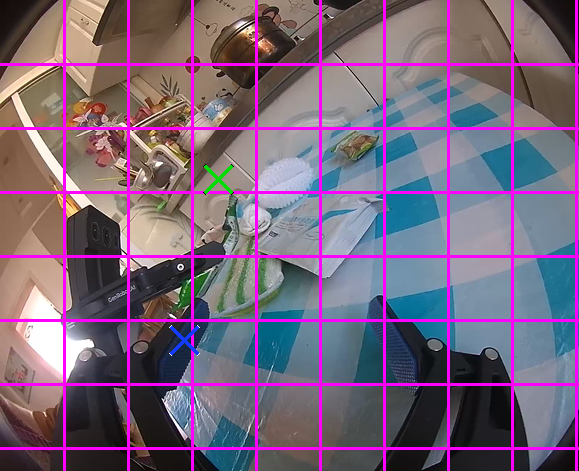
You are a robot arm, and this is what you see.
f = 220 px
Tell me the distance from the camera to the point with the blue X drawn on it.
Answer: 3.1 in
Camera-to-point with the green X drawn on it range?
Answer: 26.9 in
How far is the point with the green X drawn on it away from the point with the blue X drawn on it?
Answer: 26.7 in
